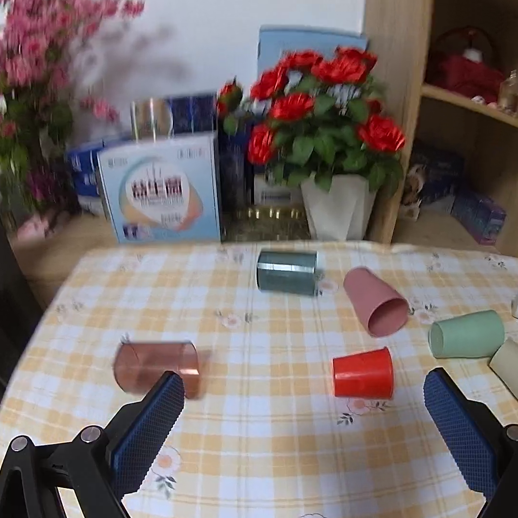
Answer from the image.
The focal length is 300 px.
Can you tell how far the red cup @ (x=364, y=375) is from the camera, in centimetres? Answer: 31.7 centimetres
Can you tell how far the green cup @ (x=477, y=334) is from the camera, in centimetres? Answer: 36.8 centimetres
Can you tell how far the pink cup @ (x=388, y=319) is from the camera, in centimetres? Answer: 44.7 centimetres
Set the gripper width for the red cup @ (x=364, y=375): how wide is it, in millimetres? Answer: 68 millimetres
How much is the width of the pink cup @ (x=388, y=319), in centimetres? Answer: 6.3 centimetres
